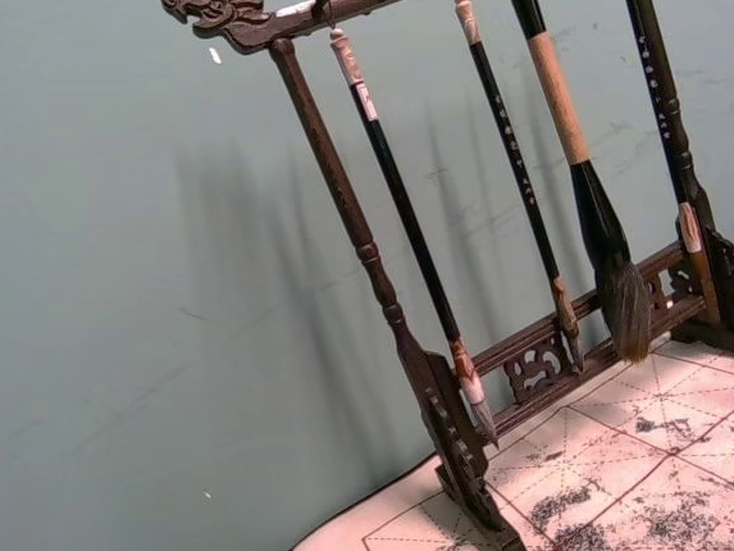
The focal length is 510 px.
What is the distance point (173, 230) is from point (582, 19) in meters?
0.478

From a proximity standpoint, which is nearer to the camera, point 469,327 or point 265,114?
point 265,114

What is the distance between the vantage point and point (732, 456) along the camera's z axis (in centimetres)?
37.1

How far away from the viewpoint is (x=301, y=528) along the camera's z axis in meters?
0.513

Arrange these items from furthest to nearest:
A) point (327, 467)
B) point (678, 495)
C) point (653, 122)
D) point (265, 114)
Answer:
point (653, 122) > point (327, 467) > point (265, 114) > point (678, 495)

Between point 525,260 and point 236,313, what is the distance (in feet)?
1.012

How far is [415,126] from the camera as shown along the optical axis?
19.37 inches

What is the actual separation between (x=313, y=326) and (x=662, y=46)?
14.96 inches

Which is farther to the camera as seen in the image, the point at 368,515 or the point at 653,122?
the point at 653,122

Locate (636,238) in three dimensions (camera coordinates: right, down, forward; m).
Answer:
(0.324, -0.044, 0.597)

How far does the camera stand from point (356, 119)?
1.555 feet

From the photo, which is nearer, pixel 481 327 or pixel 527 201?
pixel 527 201

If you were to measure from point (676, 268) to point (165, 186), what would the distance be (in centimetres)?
47.0

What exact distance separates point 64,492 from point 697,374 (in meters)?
0.576

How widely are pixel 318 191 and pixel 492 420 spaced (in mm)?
257

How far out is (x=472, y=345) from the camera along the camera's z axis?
0.536m

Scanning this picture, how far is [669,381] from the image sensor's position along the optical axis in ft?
1.508

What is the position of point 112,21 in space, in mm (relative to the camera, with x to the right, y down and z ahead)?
(-211, -211, 418)

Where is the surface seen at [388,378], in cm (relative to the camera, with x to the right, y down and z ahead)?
(2.3, 10.6, 52.3)

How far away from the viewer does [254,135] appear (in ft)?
1.509

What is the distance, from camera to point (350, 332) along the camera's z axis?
50.5 cm

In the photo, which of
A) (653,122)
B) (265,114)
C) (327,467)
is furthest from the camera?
(653,122)

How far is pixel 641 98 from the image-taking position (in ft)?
1.883
